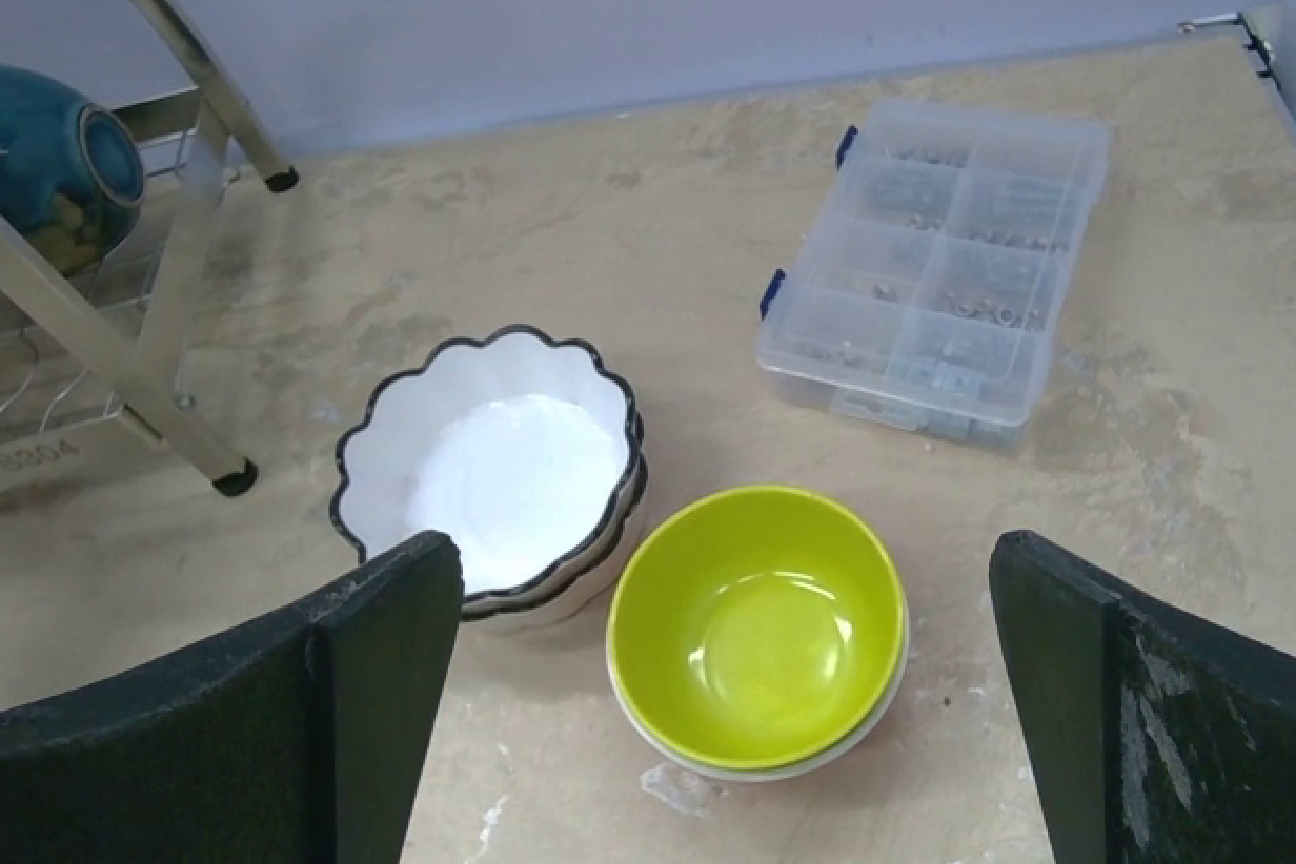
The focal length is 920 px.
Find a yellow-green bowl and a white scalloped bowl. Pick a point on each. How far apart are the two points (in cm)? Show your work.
Yellow-green bowl: pixel (758, 629), depth ≈ 38.8 cm
White scalloped bowl: pixel (491, 450), depth ≈ 45.1 cm
Offset in the image plane ≈ 15.1 cm
Depth offset = 45.1 - 38.8 = 6.3 cm
Distance = sqrt(offset in the image plane^2 + depth offset^2) = sqrt(15.1^2 + 6.3^2) = 16.4 cm
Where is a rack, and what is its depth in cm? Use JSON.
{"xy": [26, 377], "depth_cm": 57.8}
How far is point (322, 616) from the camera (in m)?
0.10
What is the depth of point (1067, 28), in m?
0.62
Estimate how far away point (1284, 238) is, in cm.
48.7
